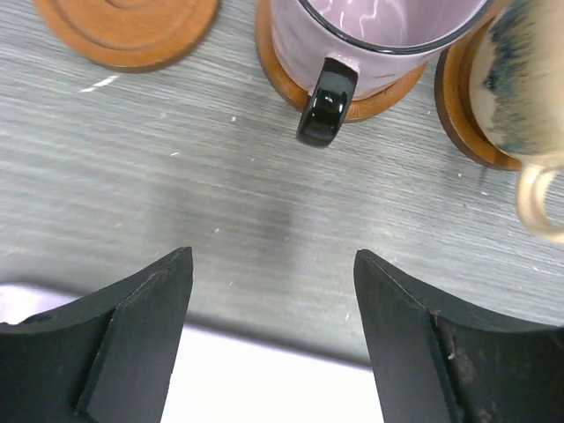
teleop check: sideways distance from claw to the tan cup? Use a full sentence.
In the left-right direction, the tan cup is displaced from the claw by 110 millimetres right.

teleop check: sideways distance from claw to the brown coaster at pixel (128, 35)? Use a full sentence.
In the left-right direction, the brown coaster at pixel (128, 35) is displaced from the claw by 84 millimetres left.

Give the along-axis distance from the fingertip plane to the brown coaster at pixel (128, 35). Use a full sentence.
Counting only the direction the gripper points, the brown coaster at pixel (128, 35) is ahead of the jaw tips by 125 millimetres.

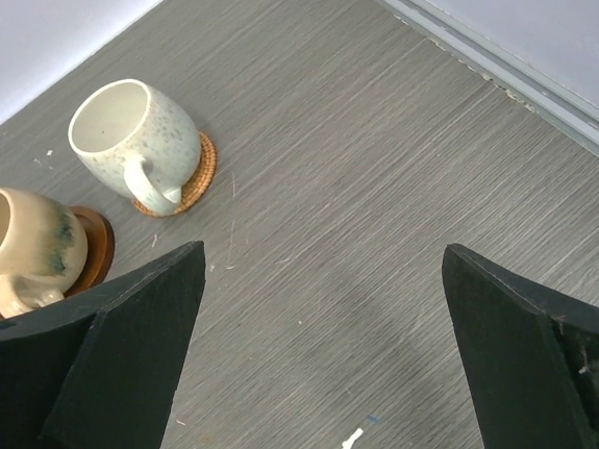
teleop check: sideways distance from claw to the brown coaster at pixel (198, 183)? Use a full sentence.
In the left-right direction, the brown coaster at pixel (198, 183) is displaced from the claw by 120 millimetres left.

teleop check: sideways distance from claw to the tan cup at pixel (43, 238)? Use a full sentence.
In the left-right direction, the tan cup at pixel (43, 238) is displaced from the claw by 226 millimetres left.

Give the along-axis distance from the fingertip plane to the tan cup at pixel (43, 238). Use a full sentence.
Counting only the direction the gripper points, the tan cup at pixel (43, 238) is ahead of the jaw tips by 104 millimetres.

